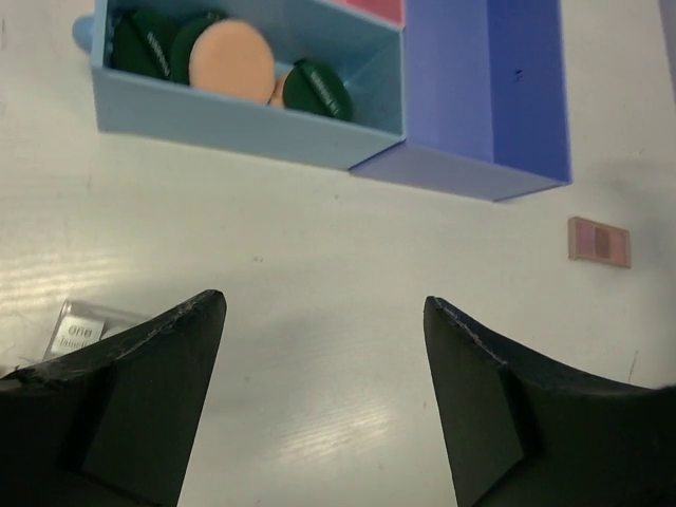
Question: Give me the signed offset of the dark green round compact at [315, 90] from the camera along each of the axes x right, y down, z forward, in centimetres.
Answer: (-1.5, -11.2, 27.6)

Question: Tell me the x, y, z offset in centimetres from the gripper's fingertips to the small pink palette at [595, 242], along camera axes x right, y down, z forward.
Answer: (29.2, -3.3, 30.8)

